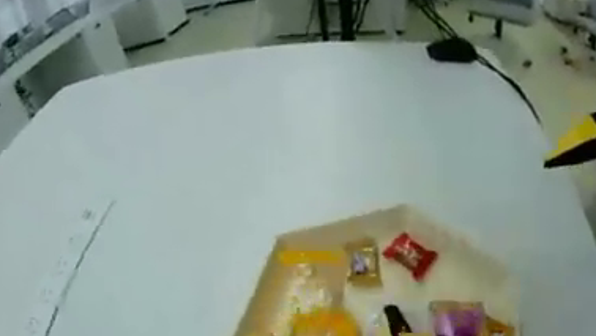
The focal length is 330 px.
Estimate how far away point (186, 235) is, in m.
0.33
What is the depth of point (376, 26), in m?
2.37
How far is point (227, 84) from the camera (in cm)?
55.7
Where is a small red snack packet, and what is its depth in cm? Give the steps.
Location: (406, 251)
Opposite edges: (392, 240), (428, 268)
Apparent size = √((428 - 392)² + (268 - 240)²) = 46 px
Physical size ≈ 3.9 cm
Distance from the camera = focal length × physical size / apparent size = 330 × 3.9 / 46 = 28.0 cm
